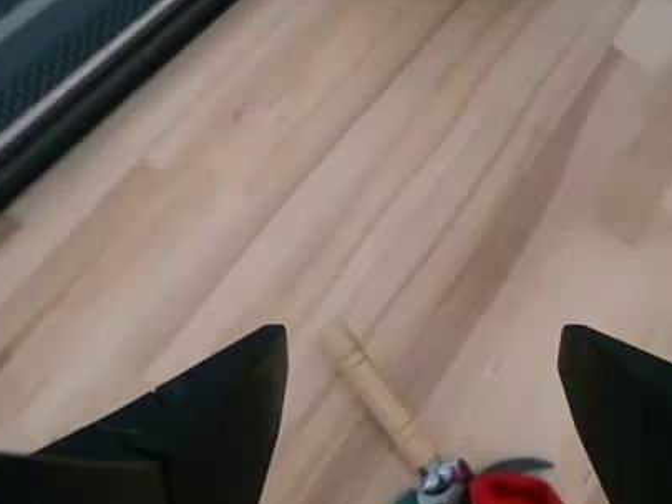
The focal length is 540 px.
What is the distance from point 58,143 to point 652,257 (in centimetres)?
39.7

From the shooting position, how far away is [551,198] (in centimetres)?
36.4

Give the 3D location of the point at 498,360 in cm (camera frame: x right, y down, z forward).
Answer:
(10.0, 6.7, 32.2)

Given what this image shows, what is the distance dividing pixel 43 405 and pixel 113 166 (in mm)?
150

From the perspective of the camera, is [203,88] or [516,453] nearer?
[516,453]

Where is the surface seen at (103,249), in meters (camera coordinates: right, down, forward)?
(-0.140, -0.001, 0.337)

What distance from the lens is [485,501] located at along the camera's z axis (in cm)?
25.1

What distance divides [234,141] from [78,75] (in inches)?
4.30

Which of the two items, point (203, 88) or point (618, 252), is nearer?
point (618, 252)

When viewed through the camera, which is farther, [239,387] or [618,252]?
[618,252]

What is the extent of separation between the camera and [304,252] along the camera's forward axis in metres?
0.342

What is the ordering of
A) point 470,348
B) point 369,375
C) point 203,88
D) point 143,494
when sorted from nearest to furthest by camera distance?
point 143,494 < point 369,375 < point 470,348 < point 203,88

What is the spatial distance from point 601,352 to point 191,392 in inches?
2.56

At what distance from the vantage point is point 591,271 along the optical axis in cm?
34.5

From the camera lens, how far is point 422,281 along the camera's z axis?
339 millimetres

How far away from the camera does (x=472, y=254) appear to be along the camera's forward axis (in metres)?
0.346

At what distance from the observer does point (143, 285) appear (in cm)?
33.0

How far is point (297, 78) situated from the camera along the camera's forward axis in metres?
0.389

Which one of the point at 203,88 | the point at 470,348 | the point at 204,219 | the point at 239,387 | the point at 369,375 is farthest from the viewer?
the point at 203,88

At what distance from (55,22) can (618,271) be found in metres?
0.603

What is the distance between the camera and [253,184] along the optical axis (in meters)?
0.357

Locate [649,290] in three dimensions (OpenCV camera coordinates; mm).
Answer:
(210, 26, 341)

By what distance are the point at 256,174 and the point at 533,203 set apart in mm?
189
